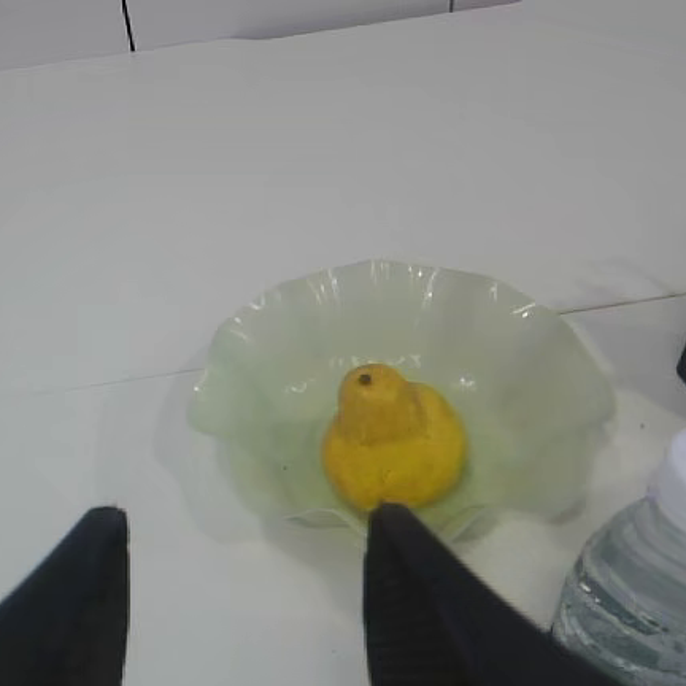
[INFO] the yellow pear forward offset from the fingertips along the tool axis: 0.241 m
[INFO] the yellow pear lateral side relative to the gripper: Right
